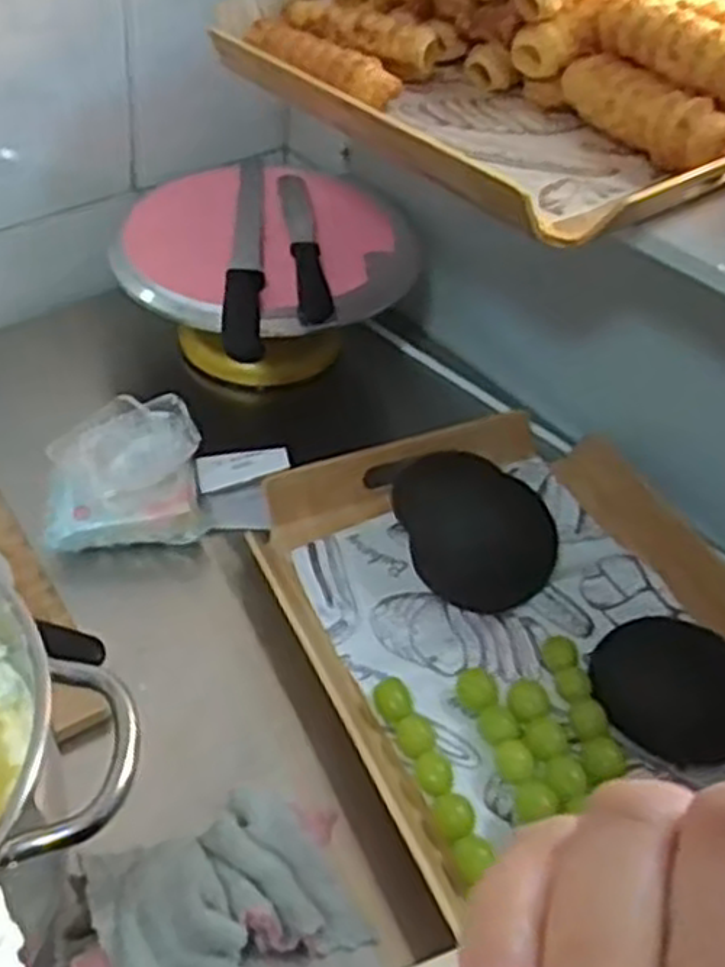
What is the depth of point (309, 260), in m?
0.919
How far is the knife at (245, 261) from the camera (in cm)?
90.9
